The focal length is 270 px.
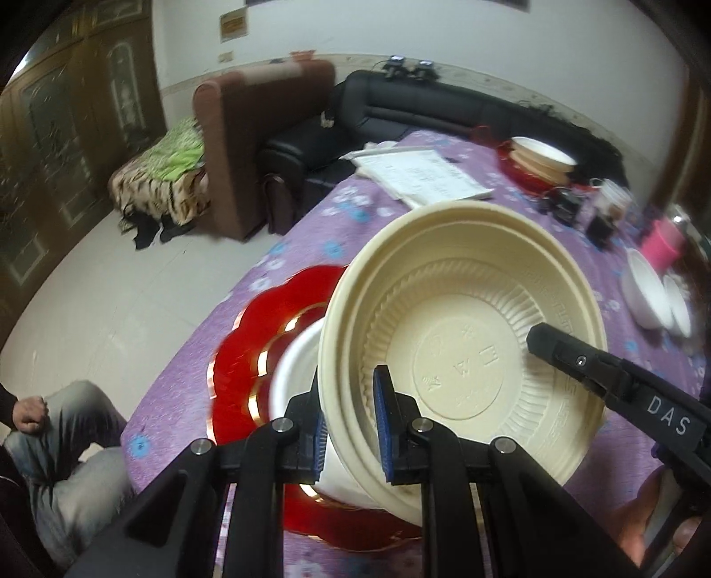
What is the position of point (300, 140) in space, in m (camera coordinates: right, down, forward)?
(-0.237, -0.729, 1.083)

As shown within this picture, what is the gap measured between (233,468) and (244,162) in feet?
4.25

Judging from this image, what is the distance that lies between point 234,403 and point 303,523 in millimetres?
81

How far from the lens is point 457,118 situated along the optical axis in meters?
1.08

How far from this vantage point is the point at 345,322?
9.7 cm

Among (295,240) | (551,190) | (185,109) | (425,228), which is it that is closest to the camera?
(425,228)

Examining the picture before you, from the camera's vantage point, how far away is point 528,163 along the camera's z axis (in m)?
0.40

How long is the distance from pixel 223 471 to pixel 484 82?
1.77m

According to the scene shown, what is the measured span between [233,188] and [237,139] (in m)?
0.23

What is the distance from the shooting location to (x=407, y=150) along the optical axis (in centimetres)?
43.1

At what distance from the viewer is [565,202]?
347 millimetres

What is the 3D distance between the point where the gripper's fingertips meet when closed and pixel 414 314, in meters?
0.04

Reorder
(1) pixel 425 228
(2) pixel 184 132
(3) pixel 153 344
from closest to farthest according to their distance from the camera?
(1) pixel 425 228
(3) pixel 153 344
(2) pixel 184 132

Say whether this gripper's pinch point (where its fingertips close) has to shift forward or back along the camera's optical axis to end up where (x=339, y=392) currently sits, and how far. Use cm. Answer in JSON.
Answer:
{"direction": "back", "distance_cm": 4.4}

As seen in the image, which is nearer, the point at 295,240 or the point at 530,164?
the point at 295,240

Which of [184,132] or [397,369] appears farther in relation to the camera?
[184,132]

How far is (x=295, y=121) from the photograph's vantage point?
119.9 centimetres

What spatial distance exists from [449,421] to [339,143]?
54.75 inches

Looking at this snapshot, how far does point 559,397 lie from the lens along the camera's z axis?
0.349 ft

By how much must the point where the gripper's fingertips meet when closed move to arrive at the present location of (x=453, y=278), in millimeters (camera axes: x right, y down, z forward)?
(54, -47, 7)

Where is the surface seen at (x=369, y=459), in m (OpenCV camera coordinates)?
(0.005, 0.051, 0.077)

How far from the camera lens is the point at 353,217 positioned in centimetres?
30.9

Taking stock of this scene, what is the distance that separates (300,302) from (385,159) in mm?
318

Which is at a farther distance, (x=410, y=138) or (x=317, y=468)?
(x=410, y=138)

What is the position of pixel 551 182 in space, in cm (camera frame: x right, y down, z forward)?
(37.9, -22.3, 38.1)

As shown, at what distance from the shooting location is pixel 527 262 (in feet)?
0.39

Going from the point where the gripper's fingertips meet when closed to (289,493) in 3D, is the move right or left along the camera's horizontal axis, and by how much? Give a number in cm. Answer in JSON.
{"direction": "left", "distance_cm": 3.6}
